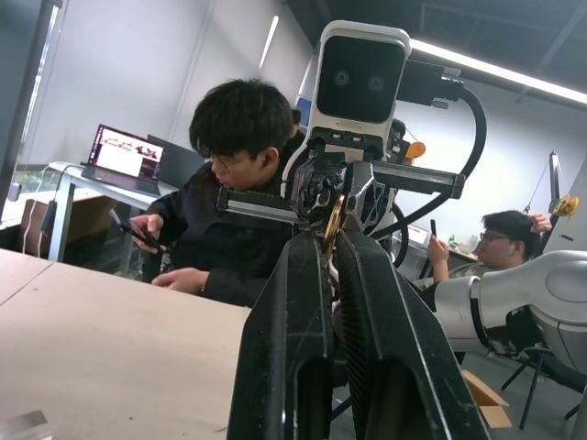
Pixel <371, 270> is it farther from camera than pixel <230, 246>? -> no
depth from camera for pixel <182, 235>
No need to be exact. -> 38 inches
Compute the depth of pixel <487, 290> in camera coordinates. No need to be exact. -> 13 inches
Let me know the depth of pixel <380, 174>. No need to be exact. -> 7 inches
